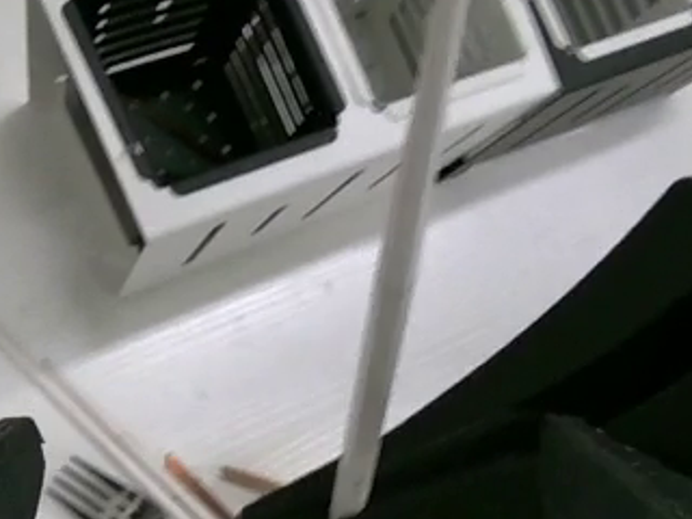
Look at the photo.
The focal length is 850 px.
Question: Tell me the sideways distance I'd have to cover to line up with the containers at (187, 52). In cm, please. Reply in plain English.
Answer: Compared with the fingertips, the containers at (187, 52) sits off to the side by 5.4 cm left.

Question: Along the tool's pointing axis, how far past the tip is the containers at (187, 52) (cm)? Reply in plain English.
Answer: Along where the gripper points, the separation between its tips and the containers at (187, 52) is 26.9 cm.

